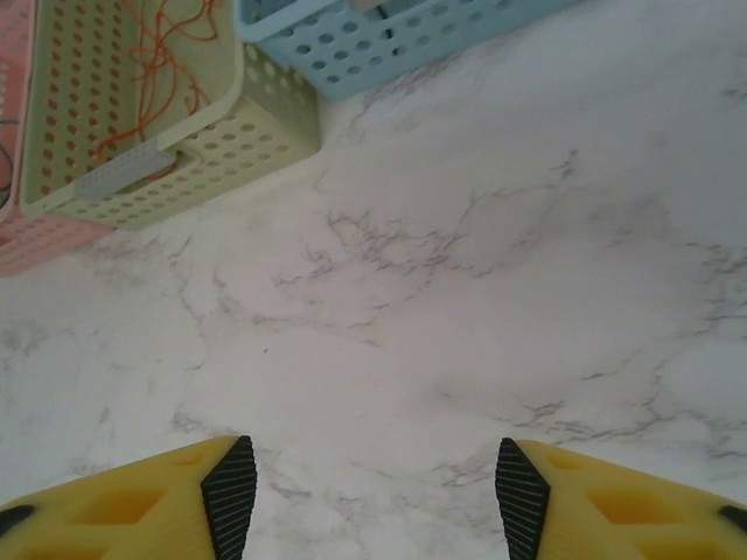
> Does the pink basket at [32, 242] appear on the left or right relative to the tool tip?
Left.
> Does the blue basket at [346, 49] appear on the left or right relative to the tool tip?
Left.
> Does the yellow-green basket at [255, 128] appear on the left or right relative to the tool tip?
Left.
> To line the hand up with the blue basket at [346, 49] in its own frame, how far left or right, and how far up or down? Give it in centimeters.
1.7 centimeters left, then 7.8 centimeters up.
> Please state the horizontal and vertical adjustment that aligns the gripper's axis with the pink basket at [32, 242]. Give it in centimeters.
29.4 centimeters left, then 6.6 centimeters down.
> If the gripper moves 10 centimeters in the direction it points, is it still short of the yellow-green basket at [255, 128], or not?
Yes.
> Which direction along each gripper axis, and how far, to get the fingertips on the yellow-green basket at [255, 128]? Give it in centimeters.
7.0 centimeters left, then 3.7 centimeters up, then 20.8 centimeters forward.
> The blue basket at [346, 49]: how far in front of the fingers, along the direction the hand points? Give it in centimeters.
21.1 centimeters.
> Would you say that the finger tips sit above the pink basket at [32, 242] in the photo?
No.
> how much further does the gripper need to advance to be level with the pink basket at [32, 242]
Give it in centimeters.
29.5 centimeters.
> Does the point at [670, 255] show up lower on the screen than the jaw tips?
No.
